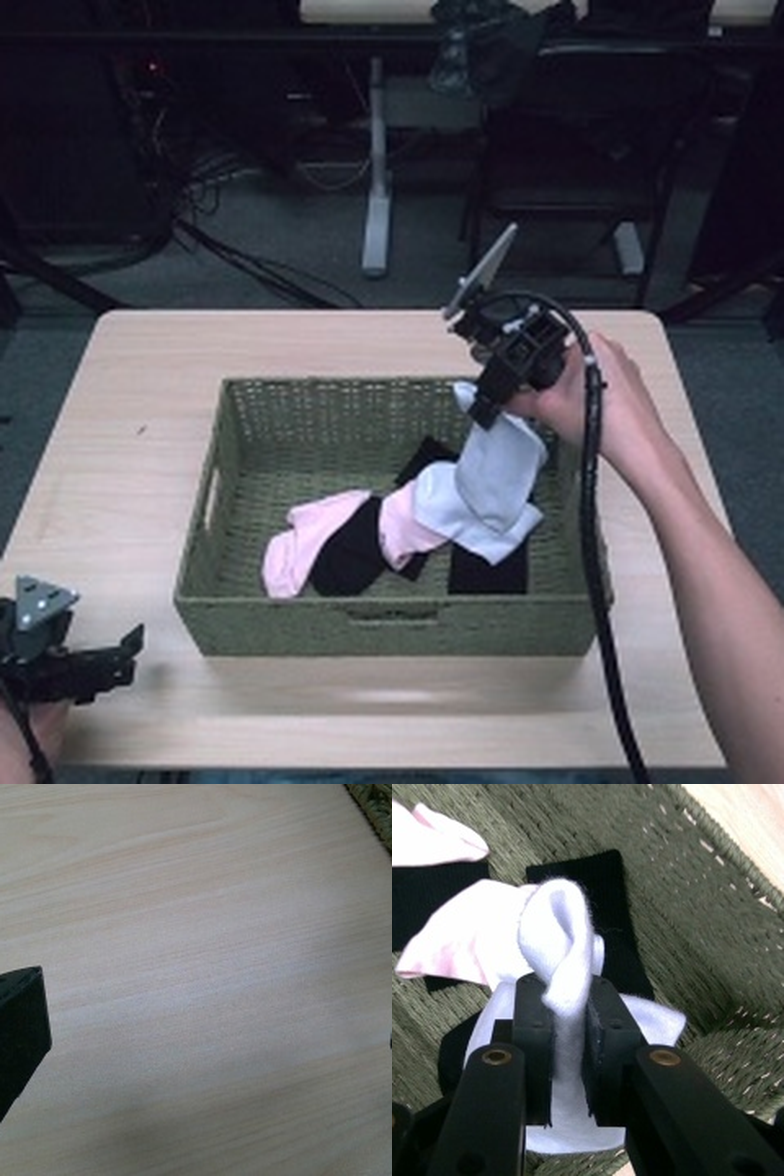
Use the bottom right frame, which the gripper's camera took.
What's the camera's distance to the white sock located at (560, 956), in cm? It's about 8.8 cm away.
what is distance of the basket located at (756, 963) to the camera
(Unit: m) About 0.232 m.
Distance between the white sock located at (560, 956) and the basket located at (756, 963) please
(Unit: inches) Roughly 7.0 in.
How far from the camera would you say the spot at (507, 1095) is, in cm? Roughly 6.0 cm from the viewpoint.
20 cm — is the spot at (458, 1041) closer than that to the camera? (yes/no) No
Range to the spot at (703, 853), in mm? Roughly 193 mm from the viewpoint.
